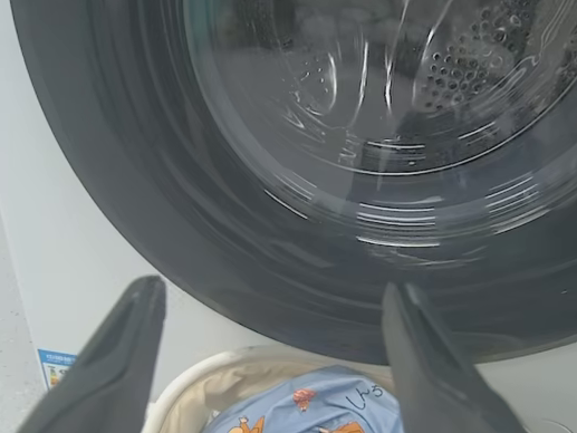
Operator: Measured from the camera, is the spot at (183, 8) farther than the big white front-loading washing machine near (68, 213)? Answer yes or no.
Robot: no
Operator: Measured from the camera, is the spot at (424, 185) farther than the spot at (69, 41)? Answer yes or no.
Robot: yes
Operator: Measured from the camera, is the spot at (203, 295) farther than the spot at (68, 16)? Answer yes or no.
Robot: yes
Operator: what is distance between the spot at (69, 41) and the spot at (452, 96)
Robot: 231 millimetres
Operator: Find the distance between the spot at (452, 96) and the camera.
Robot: 354 millimetres
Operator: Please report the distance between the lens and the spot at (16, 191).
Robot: 387 millimetres
